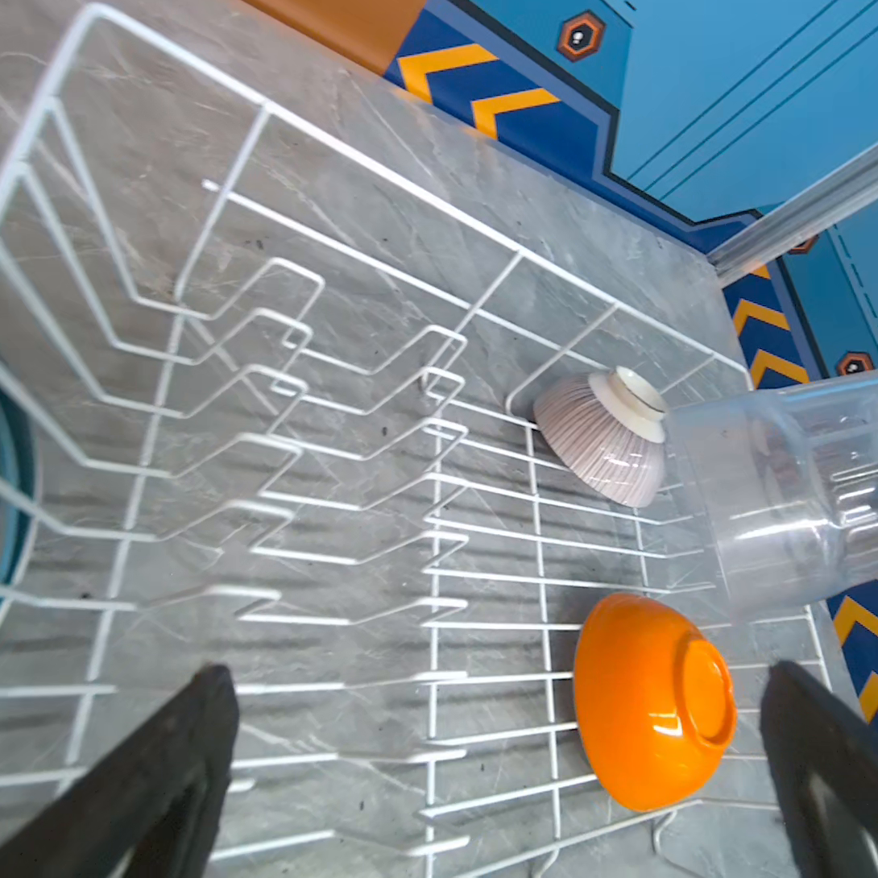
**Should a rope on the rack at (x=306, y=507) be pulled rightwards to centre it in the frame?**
Yes.

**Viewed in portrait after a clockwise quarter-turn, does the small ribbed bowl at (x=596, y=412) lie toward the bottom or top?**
Bottom.

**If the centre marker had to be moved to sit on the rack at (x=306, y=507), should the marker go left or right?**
Left.

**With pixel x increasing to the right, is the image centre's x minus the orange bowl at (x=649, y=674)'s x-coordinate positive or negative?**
Negative.

